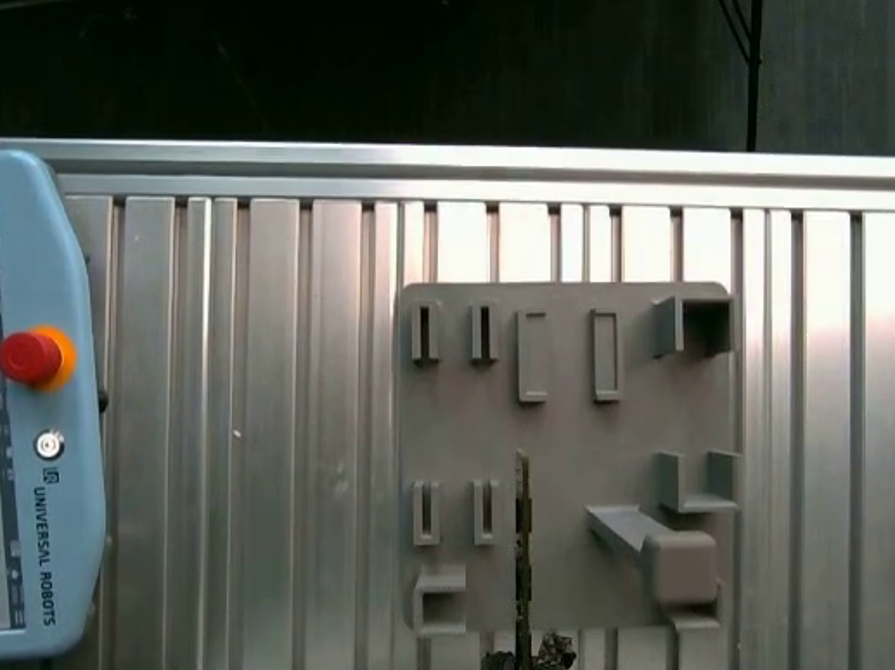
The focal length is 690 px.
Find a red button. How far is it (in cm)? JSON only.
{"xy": [32, 357], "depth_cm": 37.1}
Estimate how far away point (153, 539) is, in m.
0.43
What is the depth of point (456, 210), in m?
0.44
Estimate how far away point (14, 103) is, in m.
1.24
